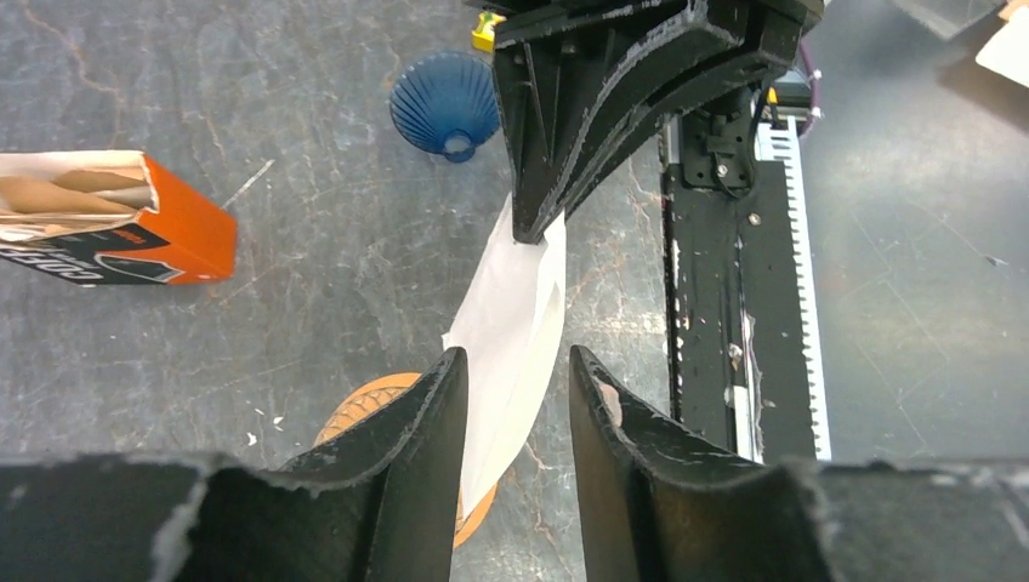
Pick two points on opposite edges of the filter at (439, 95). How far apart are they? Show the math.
Real span ≈ 8.6 cm
Edge pixels: (409, 67), (486, 139)
Apparent span = sqrt((486 - 409)^2 + (139 - 67)^2) = 105 px
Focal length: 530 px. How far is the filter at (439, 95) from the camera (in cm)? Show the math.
Distance from the camera = focal length * real span / apparent span = 530 * 8.6 / 105 = 43.4 cm
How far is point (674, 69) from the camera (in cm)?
15.6
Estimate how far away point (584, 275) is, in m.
0.475
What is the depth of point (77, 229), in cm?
33.9
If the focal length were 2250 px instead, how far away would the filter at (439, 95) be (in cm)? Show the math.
Distance from the camera = focal length * real span / apparent span = 2250 * 8.6 / 105 = 184.3 cm
